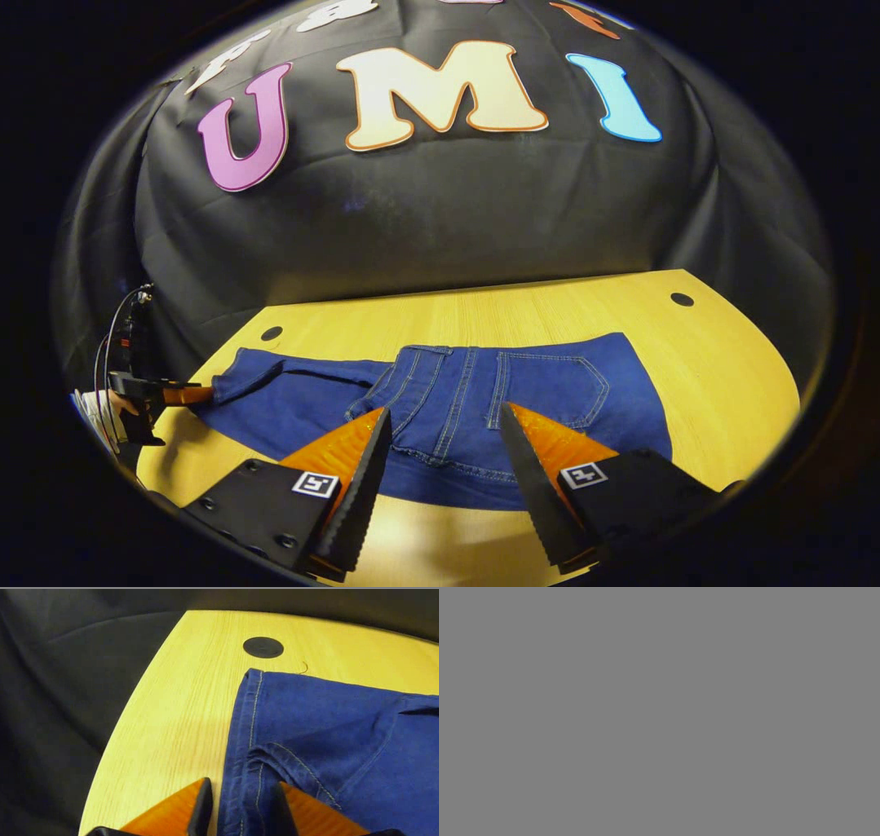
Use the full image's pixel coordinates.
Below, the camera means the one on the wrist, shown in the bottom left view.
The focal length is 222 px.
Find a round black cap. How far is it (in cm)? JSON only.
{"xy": [263, 647], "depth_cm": 28.7}
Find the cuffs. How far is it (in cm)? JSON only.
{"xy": [242, 771], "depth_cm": 14.4}
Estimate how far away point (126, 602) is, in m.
0.330
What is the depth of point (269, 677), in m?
0.228
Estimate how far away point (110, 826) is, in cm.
11.0
